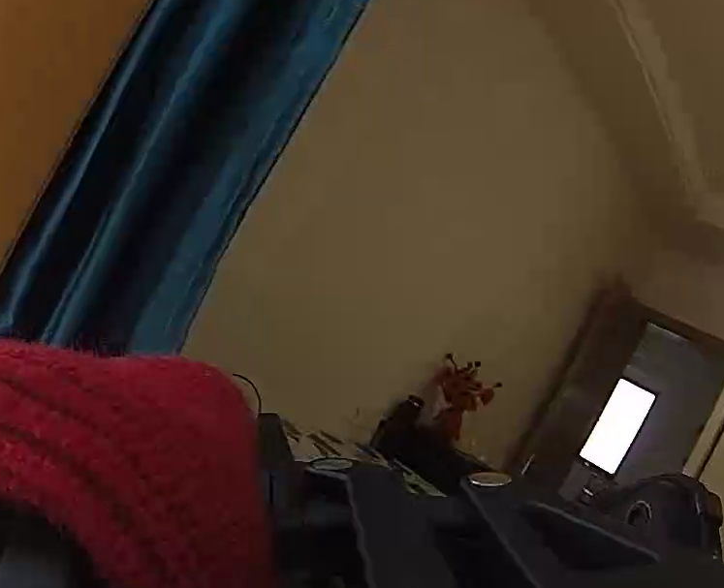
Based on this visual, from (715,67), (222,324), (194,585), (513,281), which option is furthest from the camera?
(513,281)

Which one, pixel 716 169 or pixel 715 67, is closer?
pixel 715 67

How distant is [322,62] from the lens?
74.4 cm

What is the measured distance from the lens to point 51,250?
839 millimetres

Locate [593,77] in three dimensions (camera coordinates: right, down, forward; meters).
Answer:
(0.934, -0.818, 2.652)

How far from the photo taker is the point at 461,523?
0.301 ft

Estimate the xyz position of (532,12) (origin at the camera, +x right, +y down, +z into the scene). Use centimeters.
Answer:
(63.8, -97.8, 239.1)

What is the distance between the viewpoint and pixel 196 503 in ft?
0.269

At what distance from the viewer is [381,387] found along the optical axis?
8.200 feet

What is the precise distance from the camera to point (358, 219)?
2105 millimetres

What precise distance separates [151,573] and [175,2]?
880mm

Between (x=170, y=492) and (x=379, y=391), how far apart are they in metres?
2.446

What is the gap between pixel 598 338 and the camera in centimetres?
367.3

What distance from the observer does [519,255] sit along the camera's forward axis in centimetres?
285.4

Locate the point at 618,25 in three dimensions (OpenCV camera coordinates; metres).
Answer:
(0.912, -0.885, 2.250)

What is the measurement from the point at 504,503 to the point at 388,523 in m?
0.017

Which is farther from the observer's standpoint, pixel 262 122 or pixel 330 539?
pixel 262 122

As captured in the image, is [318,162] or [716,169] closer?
[318,162]

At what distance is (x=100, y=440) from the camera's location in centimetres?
7.7

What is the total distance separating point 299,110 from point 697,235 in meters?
3.382

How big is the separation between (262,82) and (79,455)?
75.8cm

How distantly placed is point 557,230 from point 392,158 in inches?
46.21

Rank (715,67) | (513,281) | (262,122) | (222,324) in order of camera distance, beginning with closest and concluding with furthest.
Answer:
1. (262,122)
2. (222,324)
3. (715,67)
4. (513,281)
